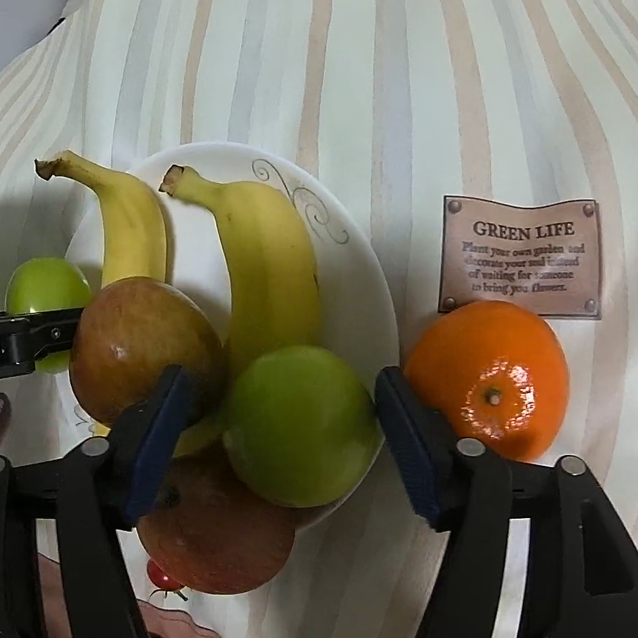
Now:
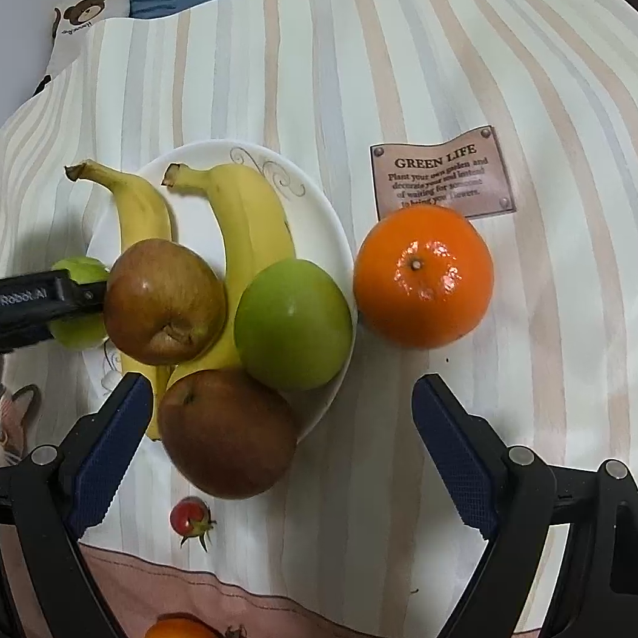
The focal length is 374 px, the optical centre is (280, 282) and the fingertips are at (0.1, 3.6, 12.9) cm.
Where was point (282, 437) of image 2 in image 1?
[276, 539]
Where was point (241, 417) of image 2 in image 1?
[229, 522]
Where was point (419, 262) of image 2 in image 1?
[498, 395]
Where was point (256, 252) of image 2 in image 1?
[271, 307]
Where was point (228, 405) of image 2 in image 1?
[216, 510]
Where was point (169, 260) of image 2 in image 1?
[154, 323]
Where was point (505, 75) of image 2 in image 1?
[616, 132]
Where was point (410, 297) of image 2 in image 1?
[469, 432]
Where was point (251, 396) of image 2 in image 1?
[243, 501]
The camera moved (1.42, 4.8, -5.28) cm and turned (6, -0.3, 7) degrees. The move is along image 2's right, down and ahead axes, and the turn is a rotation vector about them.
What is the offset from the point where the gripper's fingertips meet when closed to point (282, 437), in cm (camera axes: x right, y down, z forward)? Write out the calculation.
Match in image 1: (276, 539)
Lens distortion: too large to triangulate
Depth ≈ 17.0 cm
Right of the camera ≈ 0.1 cm
Down from the camera ≈ 7.5 cm
From the fingertips = (right, down, depth) − fingertips = (0.1, 7.5, 17.0) − (0.1, 3.6, 12.9) = (0.0, 3.9, 4.1) cm
Between the fingers? no
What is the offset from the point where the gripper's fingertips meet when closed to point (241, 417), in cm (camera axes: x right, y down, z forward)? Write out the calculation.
Match in image 1: (229, 522)
Lens distortion: too large to triangulate
Depth ≈ 16.3 cm
Right of the camera ≈ -1.8 cm
Down from the camera ≈ 6.2 cm
From the fingertips = (right, down, depth) − fingertips = (-1.8, 6.2, 16.3) − (0.1, 3.6, 12.9) = (-1.9, 2.6, 3.4) cm
Between the fingers? no
